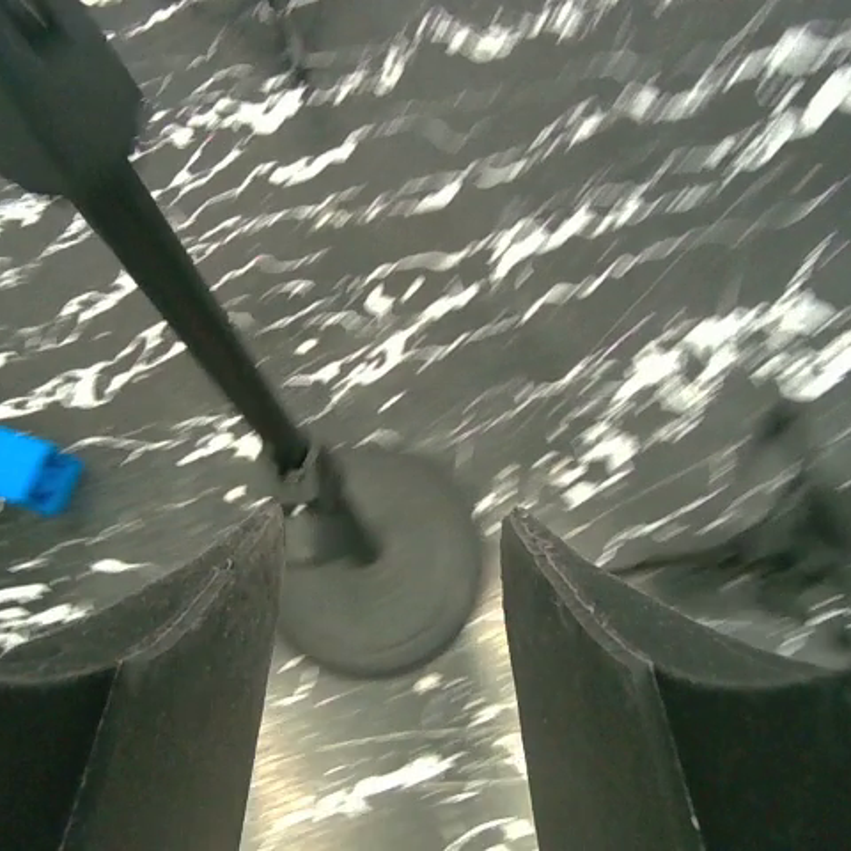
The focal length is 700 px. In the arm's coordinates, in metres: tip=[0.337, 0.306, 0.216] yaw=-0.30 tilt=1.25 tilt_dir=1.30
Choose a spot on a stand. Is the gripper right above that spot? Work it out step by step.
Stand: pixel (383, 539)
Spot straight below the gripper: (438, 627)
Offset right in the image ≈ -0.027 m
Offset up in the image ≈ 0.043 m
Image right, in the arm's axes = (cos(yaw), sin(yaw)) = (cos(-0.30), sin(-0.30)) = (0.955, -0.296)
Image up, in the arm's axes = (-sin(yaw), cos(yaw)) = (0.296, 0.955)
Move = offset right × image right + offset up × image up = -0.027 × (0.955, -0.296) + 0.043 × (0.296, 0.955) = (-0.013, 0.049) m
New position = tip + move = (0.337, 0.306) + (-0.013, 0.049) = (0.324, 0.355) m
Length of the move = √((-0.013)² + 0.049²) = 0.051 m
Lined up (within 0.02 m)? 0.051 ≥ 0.02, so no
